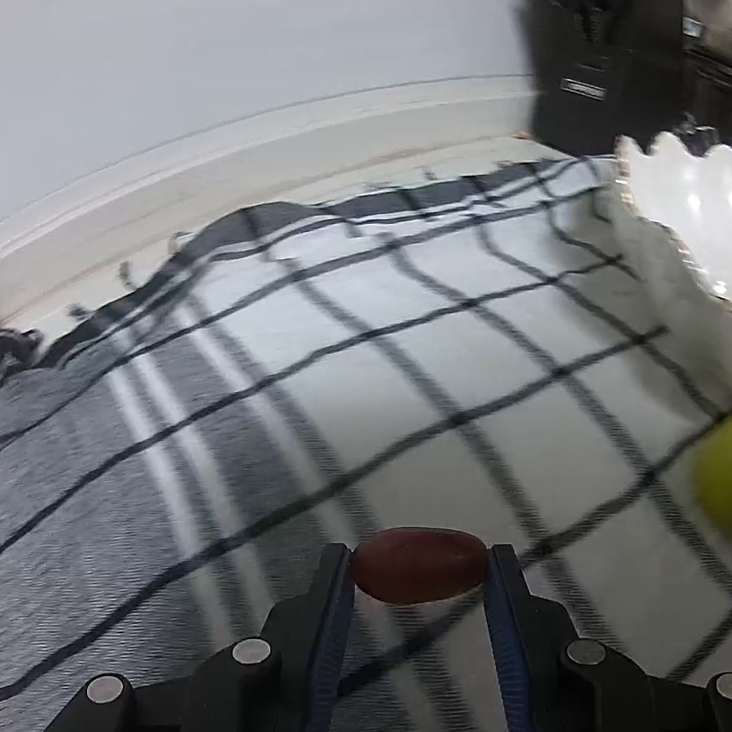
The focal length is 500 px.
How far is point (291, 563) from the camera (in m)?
0.16
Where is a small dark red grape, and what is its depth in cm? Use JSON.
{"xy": [419, 566], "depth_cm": 11.2}
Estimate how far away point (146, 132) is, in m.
0.25
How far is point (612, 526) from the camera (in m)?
0.17
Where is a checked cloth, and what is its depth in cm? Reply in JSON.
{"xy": [261, 383], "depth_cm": 20.8}
